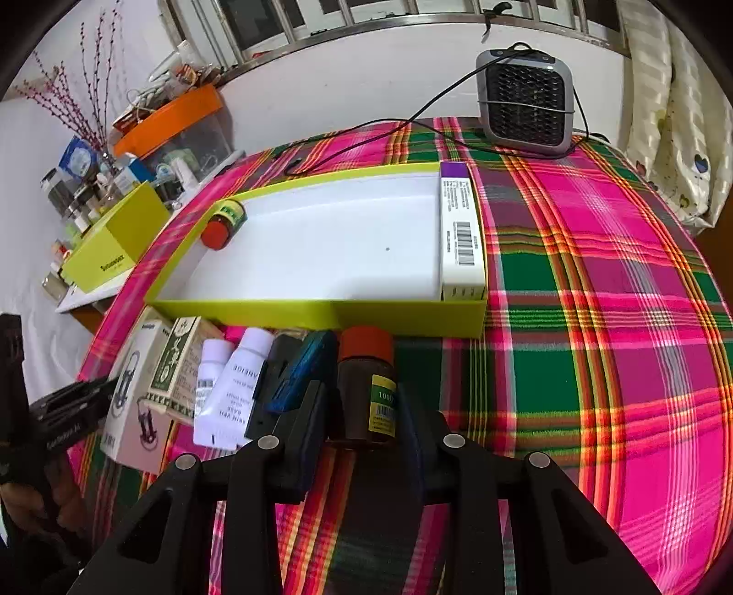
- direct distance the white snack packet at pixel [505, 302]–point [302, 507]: white snack packet not visible
- distance camera to the tray at pixel [321, 314]: 6.2 inches
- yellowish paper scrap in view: false
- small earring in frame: false
- 3D distance between point [477, 398] and the brown bottle at pixel [367, 380]: 2.4 inches
